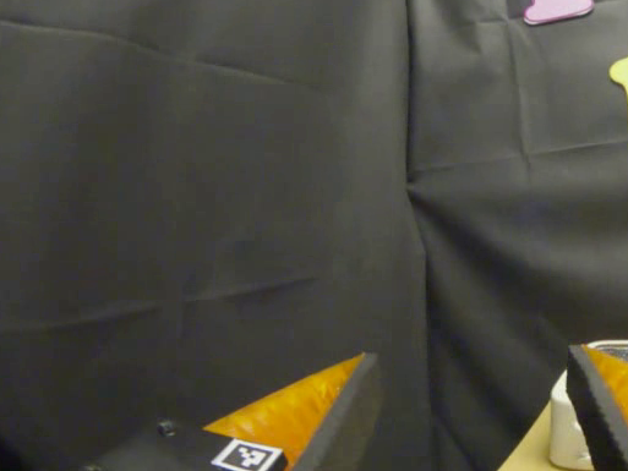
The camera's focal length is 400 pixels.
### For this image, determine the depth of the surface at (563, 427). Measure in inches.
15.0

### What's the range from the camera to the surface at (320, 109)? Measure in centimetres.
75.1

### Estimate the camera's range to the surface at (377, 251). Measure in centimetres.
81.7

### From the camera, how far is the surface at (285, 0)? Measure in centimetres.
69.4

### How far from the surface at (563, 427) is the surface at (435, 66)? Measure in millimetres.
956

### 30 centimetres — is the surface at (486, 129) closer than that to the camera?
No

